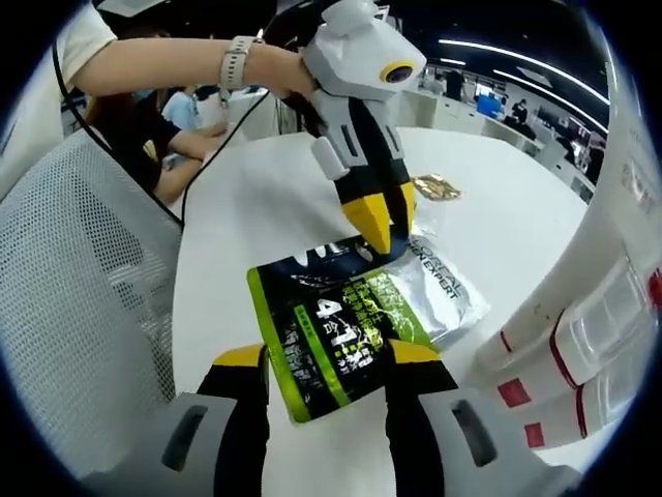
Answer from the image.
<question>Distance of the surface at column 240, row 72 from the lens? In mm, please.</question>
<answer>142 mm</answer>
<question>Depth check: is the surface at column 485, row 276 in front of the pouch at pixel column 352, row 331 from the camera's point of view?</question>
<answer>no</answer>
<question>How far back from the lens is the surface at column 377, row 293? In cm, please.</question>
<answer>14.7 cm</answer>
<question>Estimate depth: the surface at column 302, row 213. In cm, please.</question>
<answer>22.0 cm</answer>
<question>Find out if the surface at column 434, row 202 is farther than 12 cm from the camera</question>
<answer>yes</answer>
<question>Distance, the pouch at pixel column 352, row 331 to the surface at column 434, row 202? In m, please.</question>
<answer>0.195 m</answer>
